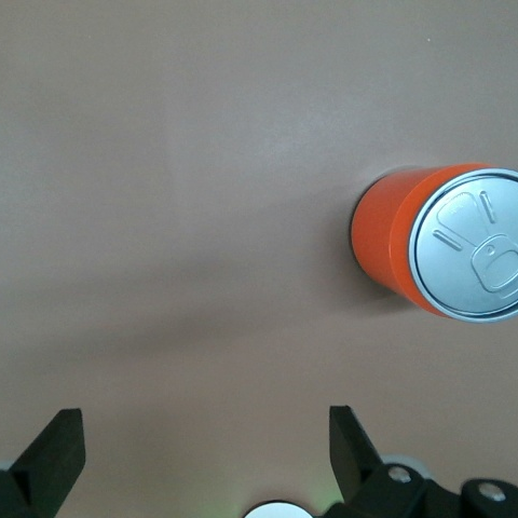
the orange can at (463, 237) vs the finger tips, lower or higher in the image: Higher.
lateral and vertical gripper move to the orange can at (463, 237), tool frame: Right: 0.26 meters, then up: 0.05 meters.
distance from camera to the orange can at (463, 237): 0.44 meters.
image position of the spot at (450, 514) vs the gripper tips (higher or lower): Lower.
